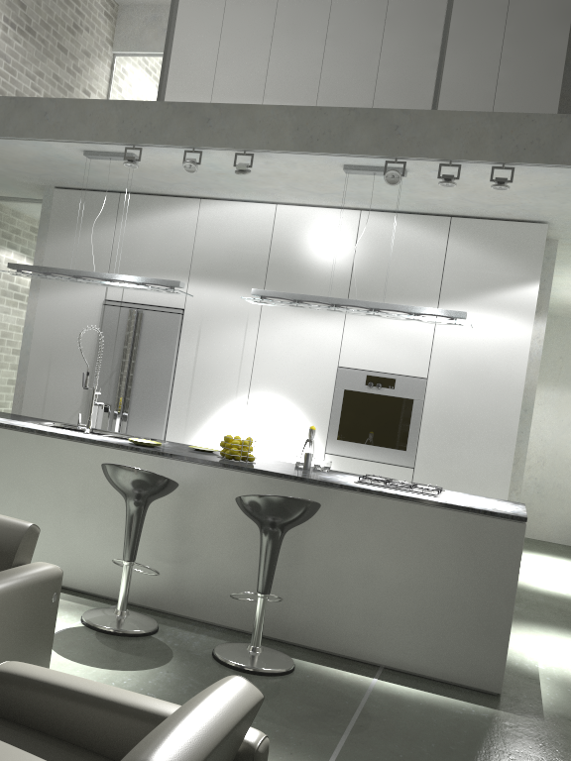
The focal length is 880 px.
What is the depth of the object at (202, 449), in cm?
598.9
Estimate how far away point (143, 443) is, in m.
5.69
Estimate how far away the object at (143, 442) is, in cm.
569.9
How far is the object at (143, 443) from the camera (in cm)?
569.9
